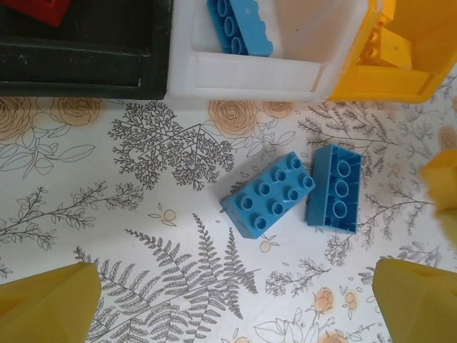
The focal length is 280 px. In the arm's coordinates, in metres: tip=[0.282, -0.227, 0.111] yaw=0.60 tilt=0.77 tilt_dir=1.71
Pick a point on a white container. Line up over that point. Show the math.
White container: pixel (311, 33)
Where the gripper would land: (177, 255)
Error right in the image ~ 0.087 m
Error up in the image ~ 0.157 m
Image right, in the arm's axes = (cos(yaw), sin(yaw)) = (cos(0.60), sin(0.60)) = (0.825, 0.565)
Image up, in the arm's axes = (-sin(yaw), cos(yaw)) = (-0.565, 0.825)
Move = error right * image right + error up * image up = 0.087 * (0.825, 0.565) + 0.157 * (-0.565, 0.825) = (-0.017, 0.179) m
Goal = tip + move = (0.282, -0.227) + (-0.017, 0.179) = (0.265, -0.048) m
Distance to move = sqrt((-0.017)**2 + 0.179**2) = 0.180 m
Lined up before moving (within 0.02 m)? 0.180 >= 0.02, so no
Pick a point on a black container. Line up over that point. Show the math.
Black container: pixel (108, 49)
Where the gripper would land: (177, 255)
Error right in the image ~ -0.048 m
Error up in the image ~ 0.105 m
Image right, in the arm's axes = (cos(yaw), sin(yaw)) = (cos(0.60), sin(0.60)) = (0.825, 0.565)
Image up, in the arm's axes = (-sin(yaw), cos(yaw)) = (-0.565, 0.825)
Move = error right * image right + error up * image up = -0.048 * (0.825, 0.565) + 0.105 * (-0.565, 0.825) = (-0.099, 0.060) m
Goal = tip + move = (0.282, -0.227) + (-0.099, 0.060) = (0.183, -0.167) m
Distance to move = sqrt((-0.099)**2 + 0.060**2) = 0.116 m
Lined up before moving (within 0.02 m)? 0.116 >= 0.02, so no
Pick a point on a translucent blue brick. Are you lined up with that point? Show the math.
Translucent blue brick: pixel (333, 201)
Where the gripper would land: (177, 255)
Error right in the image ~ 0.111 m
Error up in the image ~ 0.034 m
Image right, in the arm's axes = (cos(yaw), sin(yaw)) = (cos(0.60), sin(0.60)) = (0.825, 0.565)
Image up, in the arm's axes = (-sin(yaw), cos(yaw)) = (-0.565, 0.825)
Move = error right * image right + error up * image up = 0.111 * (0.825, 0.565) + 0.034 * (-0.565, 0.825) = (0.072, 0.091) m
Goal = tip + move = (0.282, -0.227) + (0.072, 0.091) = (0.354, -0.136) m
Distance to move = sqrt(0.072**2 + 0.091**2) = 0.116 m
Lined up (within 0.02 m)? 0.116 >= 0.02, so no
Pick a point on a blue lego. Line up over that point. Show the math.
Blue lego: pixel (278, 189)
Where the gripper would land: (177, 255)
Error right in the image ~ 0.065 m
Error up in the image ~ 0.043 m
Image right, in the arm's axes = (cos(yaw), sin(yaw)) = (cos(0.60), sin(0.60)) = (0.825, 0.565)
Image up, in the arm's axes = (-sin(yaw), cos(yaw)) = (-0.565, 0.825)
Move = error right * image right + error up * image up = 0.065 * (0.825, 0.565) + 0.043 * (-0.565, 0.825) = (0.029, 0.072) m
Goal = tip + move = (0.282, -0.227) + (0.029, 0.072) = (0.311, -0.155) m
Distance to move = sqrt(0.029**2 + 0.072**2) = 0.078 m
Lined up before moving (within 0.02 m)? 0.078 >= 0.02, so no
